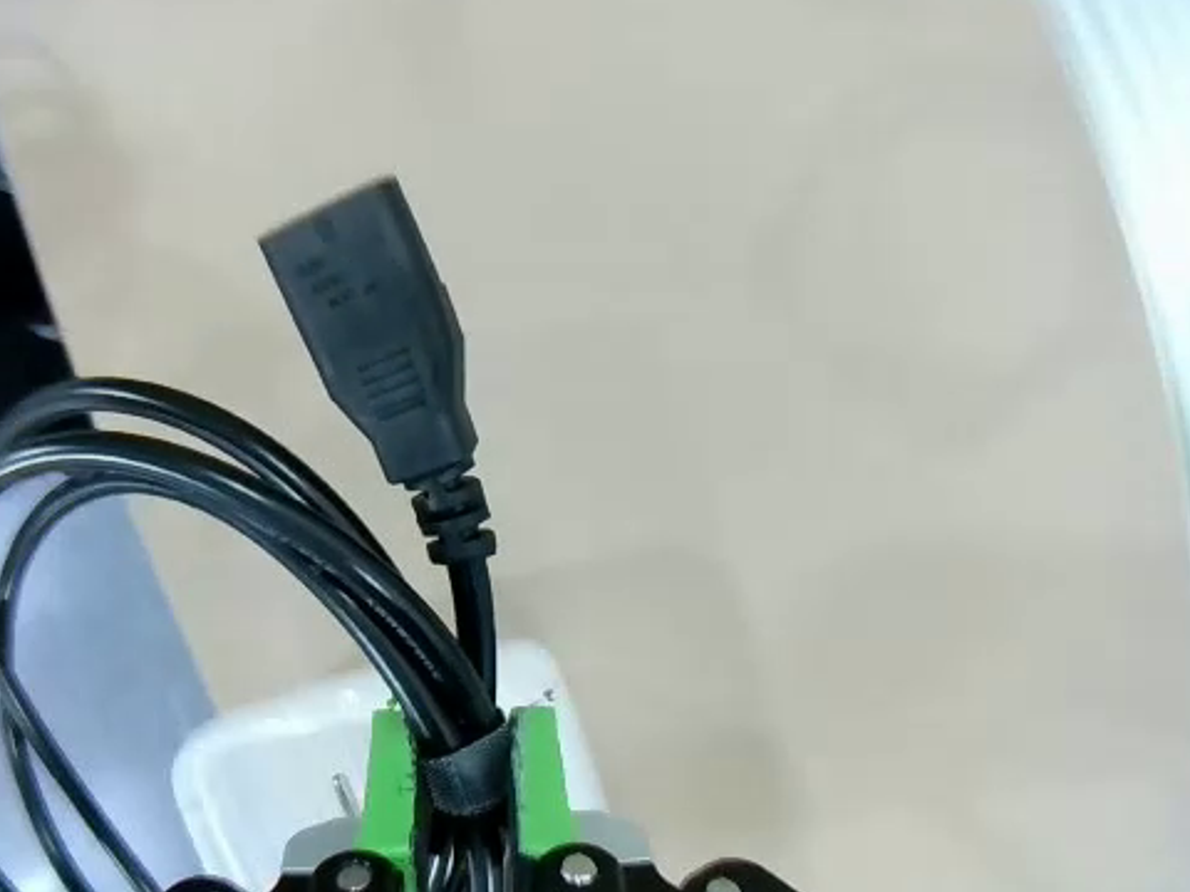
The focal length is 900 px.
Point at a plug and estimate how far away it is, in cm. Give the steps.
Pixel: (363, 291)
Edge pixels: (321, 373), (451, 312)
Size in the image = √((451 - 321)² + (373 - 312)²) = 144 px
Actual size ≈ 2.2 cm
Distance = focal length · actual size / size in the image = 900 · 2.2 / 144 = 13.8 cm
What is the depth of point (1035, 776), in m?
0.43
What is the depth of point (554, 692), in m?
0.47
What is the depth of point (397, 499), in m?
0.49
